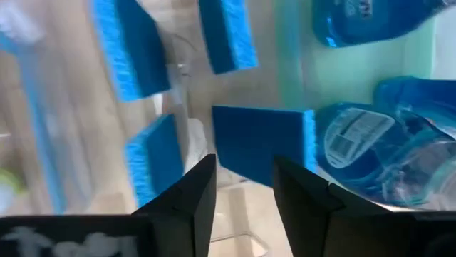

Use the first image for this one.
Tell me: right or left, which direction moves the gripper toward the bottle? Right.
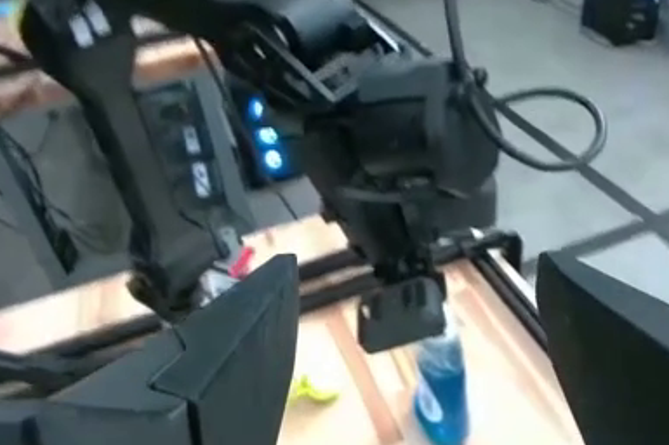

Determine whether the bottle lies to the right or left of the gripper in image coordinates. Right.
